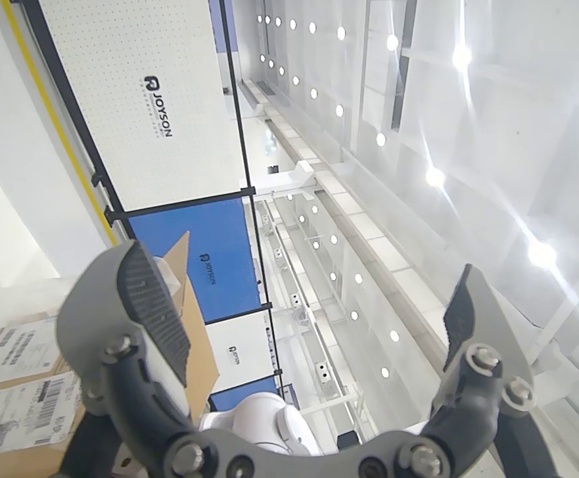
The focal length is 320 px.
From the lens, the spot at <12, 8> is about 65.4 inches away.
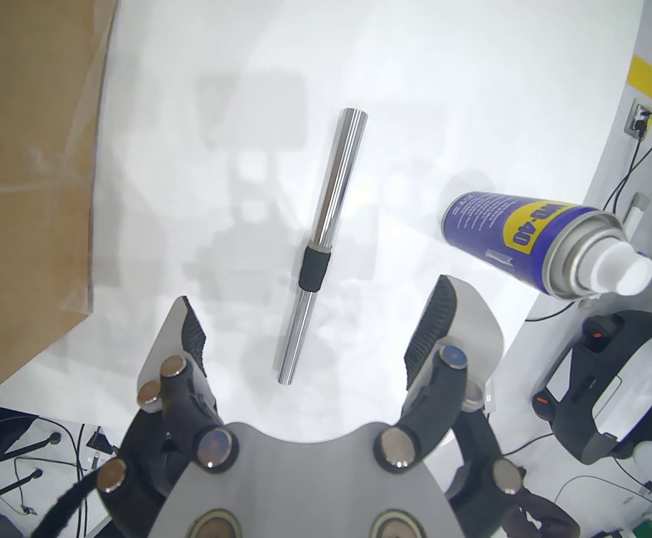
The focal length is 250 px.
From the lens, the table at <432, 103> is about 6.3 inches away.
